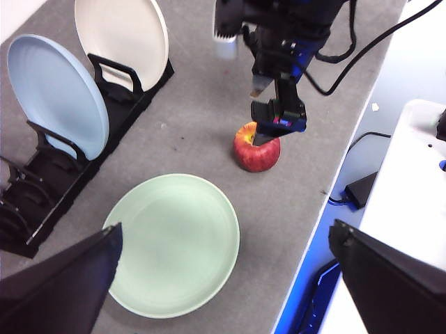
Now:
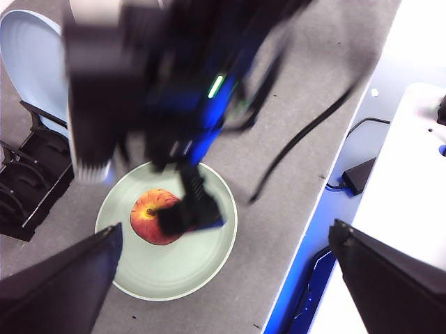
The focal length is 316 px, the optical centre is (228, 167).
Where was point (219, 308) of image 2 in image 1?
[223, 326]
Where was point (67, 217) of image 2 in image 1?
[71, 234]
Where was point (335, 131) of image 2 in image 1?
[336, 147]
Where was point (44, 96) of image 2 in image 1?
[51, 115]
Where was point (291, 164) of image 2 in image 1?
[293, 180]
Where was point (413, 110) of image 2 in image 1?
[413, 126]
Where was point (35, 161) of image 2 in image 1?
[41, 179]
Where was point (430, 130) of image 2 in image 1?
[430, 145]
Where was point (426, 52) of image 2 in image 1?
[424, 67]
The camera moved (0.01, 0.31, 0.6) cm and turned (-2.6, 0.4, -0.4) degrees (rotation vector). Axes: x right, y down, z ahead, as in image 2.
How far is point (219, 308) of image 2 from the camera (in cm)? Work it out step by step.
Same point in image 1: (223, 326)
Lens distortion: small
Without the rotation = (223, 326) rotated by (2.6, -0.4, 0.4) degrees = (220, 308)
Shift in x = 220 - 219 = 1 px, too small to triangulate
Depth ≈ 40.1 cm
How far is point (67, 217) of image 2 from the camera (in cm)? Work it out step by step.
Same point in image 1: (71, 234)
Lens distortion: small
Without the rotation = (71, 234) rotated by (2.6, -0.4, 0.4) degrees = (69, 218)
Shift in x = 69 - 67 = 2 px, too small to triangulate
Depth ≈ 48.9 cm
